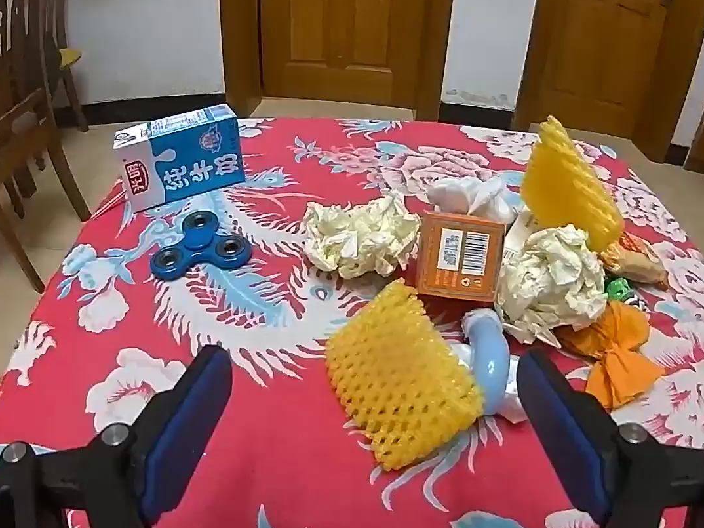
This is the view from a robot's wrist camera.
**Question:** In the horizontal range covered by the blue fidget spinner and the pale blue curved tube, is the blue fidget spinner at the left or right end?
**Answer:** Left.

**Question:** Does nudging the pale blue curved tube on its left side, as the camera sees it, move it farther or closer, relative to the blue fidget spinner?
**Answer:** Farther.

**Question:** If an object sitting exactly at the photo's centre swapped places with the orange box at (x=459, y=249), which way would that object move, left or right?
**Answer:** Right.

